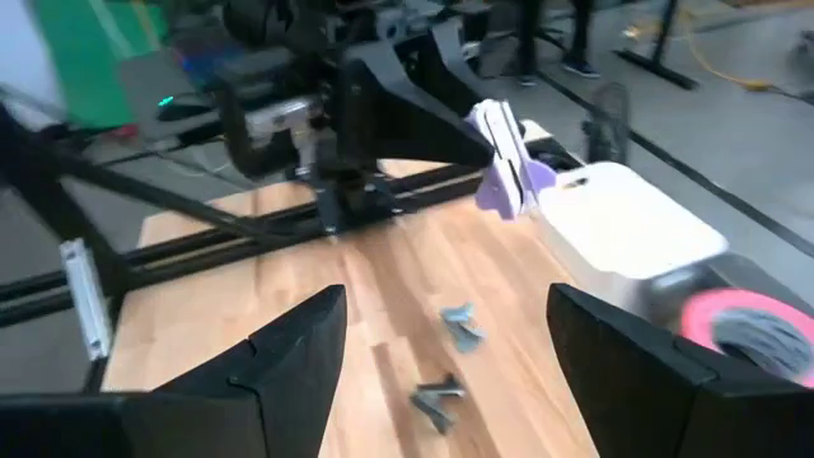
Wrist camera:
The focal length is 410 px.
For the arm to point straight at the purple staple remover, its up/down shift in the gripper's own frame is 0.013 metres up.
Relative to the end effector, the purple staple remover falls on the right.
